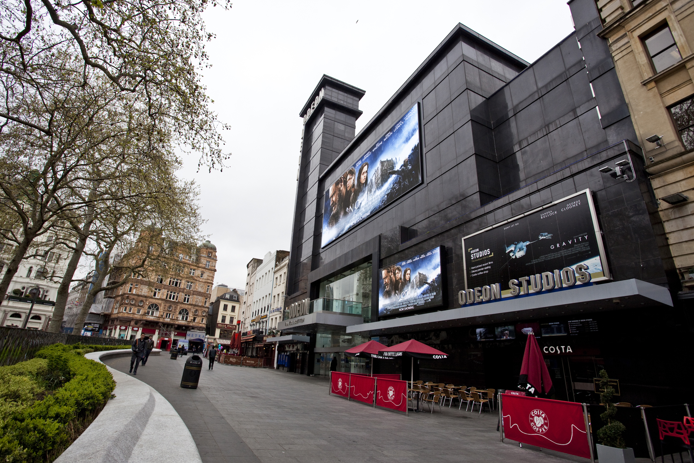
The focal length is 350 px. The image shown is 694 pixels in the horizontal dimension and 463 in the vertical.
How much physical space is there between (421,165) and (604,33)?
11019 millimetres

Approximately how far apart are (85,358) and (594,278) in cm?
1754

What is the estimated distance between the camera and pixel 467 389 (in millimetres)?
16470

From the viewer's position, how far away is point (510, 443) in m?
8.77

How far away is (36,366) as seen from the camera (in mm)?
9624

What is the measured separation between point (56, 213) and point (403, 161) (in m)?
20.1

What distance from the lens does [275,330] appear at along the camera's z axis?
141 feet

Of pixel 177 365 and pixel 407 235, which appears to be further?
pixel 177 365

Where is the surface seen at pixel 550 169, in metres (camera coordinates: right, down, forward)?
(9.45, -2.88, 16.12)

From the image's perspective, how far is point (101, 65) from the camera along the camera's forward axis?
10360 millimetres

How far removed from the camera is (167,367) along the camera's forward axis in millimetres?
23462

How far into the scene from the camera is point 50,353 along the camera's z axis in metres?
12.0

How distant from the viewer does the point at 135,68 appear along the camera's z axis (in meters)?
10.4

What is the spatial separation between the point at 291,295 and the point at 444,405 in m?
27.4

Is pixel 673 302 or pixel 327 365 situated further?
pixel 327 365

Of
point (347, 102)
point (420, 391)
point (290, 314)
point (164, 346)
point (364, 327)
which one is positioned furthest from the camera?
point (164, 346)

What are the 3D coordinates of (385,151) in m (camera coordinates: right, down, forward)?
(3.15, -6.59, 28.54)

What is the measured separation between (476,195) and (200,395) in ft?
50.0

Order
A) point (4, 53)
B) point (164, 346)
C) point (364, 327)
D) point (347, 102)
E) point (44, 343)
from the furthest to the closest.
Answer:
point (164, 346) → point (347, 102) → point (364, 327) → point (44, 343) → point (4, 53)

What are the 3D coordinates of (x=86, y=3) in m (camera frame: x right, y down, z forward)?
(-6.49, -5.68, 8.60)

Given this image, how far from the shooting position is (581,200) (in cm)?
1255

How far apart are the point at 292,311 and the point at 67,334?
55.8 feet

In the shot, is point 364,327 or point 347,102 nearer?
point 364,327
